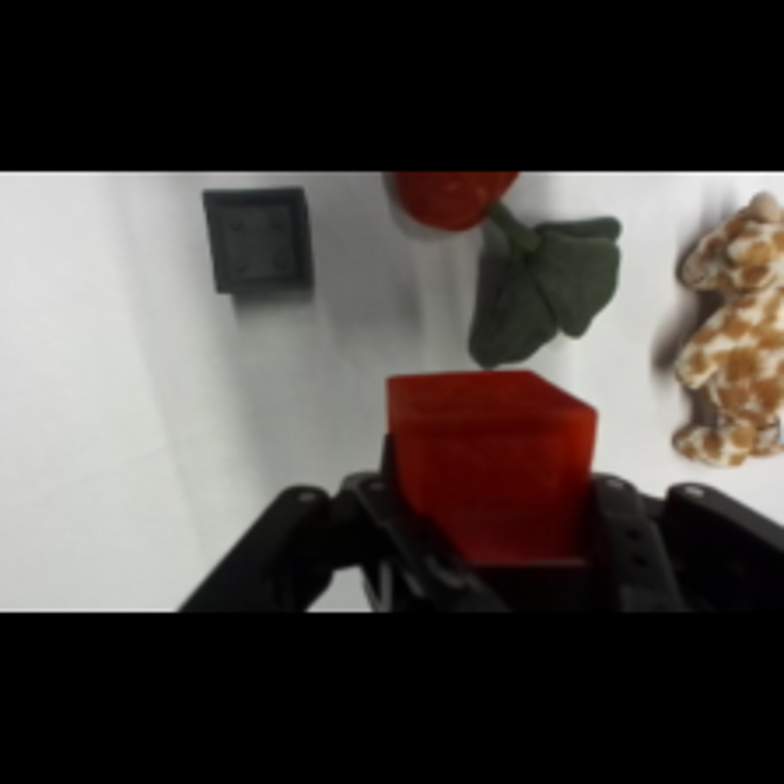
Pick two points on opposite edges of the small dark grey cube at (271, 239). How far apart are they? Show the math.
Actual size ≈ 5.3 cm
Opposite edges: (210, 243), (308, 237)
Size in the image = √((308 − 210)² + (243 − 237)²) = 98 px
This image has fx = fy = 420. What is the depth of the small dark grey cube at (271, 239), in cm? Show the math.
Depth = focal length × actual size / size in the image = 420 × 5.3 / 98 = 22.7 cm
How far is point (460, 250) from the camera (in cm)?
29.7
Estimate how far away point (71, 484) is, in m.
0.30
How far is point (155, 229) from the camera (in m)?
0.27
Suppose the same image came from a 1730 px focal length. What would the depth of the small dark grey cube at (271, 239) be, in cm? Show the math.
Depth = focal length × actual size / size in the image = 1730 × 5.3 / 98 = 93.6 cm
